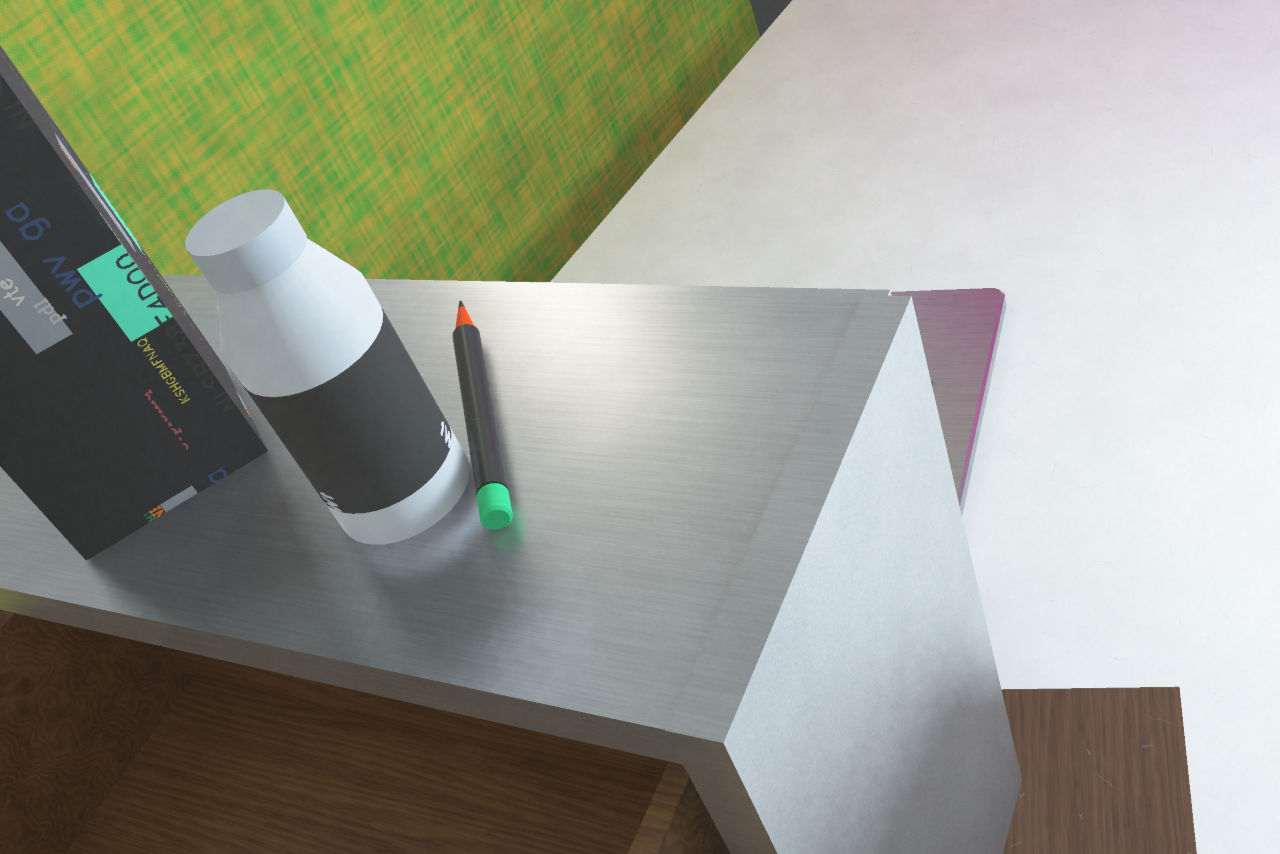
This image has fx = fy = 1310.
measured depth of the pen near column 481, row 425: 42.7 cm
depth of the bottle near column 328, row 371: 37.0 cm
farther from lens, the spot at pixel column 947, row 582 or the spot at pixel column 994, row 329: the spot at pixel column 994, row 329
